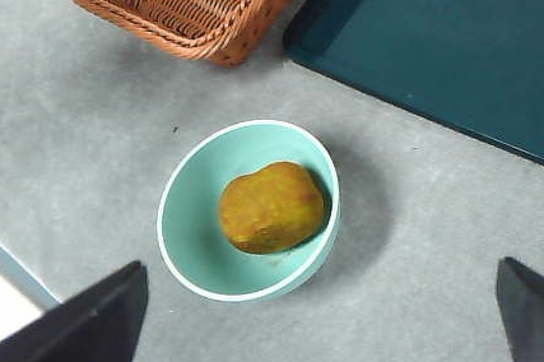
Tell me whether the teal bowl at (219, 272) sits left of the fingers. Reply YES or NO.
YES
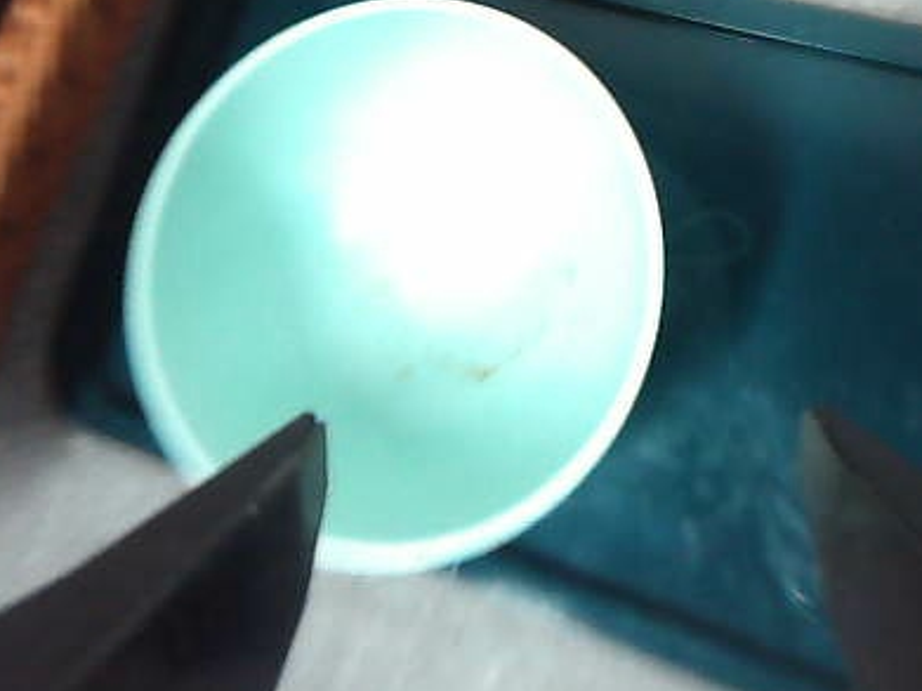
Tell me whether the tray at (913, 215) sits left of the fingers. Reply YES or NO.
NO
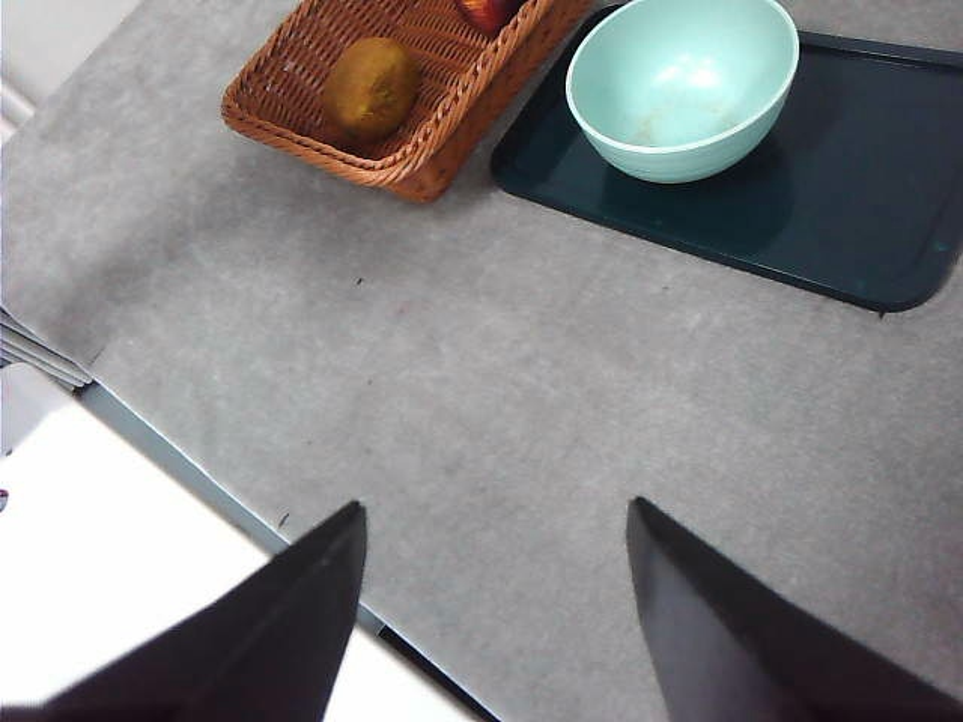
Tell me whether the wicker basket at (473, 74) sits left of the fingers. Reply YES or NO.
YES
